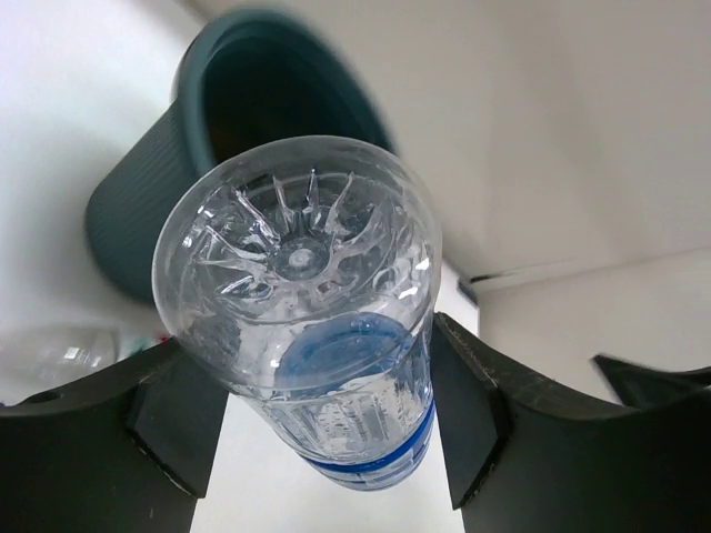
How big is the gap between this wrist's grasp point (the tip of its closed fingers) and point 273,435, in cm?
44.7

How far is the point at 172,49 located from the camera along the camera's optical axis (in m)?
0.55

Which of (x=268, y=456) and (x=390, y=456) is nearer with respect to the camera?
(x=390, y=456)

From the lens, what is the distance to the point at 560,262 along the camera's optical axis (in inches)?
38.78

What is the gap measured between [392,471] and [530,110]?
2.054ft

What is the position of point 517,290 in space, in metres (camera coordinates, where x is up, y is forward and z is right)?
(-0.050, 1.103, 0.431)

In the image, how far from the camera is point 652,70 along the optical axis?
0.56m

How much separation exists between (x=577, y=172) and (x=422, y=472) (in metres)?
0.58

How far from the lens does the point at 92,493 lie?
6.6 centimetres

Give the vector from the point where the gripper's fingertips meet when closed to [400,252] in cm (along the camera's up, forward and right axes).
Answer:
(2.2, -2.8, 2.0)

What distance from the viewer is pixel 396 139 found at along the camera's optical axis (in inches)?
29.02

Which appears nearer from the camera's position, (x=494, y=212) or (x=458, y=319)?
(x=494, y=212)

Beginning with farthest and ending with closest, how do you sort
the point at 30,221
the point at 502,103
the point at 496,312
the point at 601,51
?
the point at 496,312
the point at 502,103
the point at 601,51
the point at 30,221

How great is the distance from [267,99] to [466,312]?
0.79 metres

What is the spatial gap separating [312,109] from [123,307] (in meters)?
0.27

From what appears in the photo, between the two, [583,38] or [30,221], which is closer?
[30,221]

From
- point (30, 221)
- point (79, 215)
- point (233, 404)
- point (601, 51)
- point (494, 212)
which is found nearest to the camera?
point (30, 221)

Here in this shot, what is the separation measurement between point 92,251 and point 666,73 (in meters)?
0.71

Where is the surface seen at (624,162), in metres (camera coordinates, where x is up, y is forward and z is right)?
(0.175, 0.699, 0.450)

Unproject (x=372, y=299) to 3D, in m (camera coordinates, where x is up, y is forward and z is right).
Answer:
(-0.008, 0.123, 0.007)

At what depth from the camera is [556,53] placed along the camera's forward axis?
22.03 inches

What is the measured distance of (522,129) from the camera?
2.216 feet

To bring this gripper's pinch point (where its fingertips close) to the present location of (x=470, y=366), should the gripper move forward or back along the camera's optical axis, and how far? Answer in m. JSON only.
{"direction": "back", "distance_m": 0.057}

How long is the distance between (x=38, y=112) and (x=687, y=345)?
3.501 feet

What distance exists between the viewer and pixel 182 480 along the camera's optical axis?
0.313ft

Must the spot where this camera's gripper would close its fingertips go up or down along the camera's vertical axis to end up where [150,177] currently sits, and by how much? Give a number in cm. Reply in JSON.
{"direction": "up", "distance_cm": 8.3}

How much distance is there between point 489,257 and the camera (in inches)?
39.89
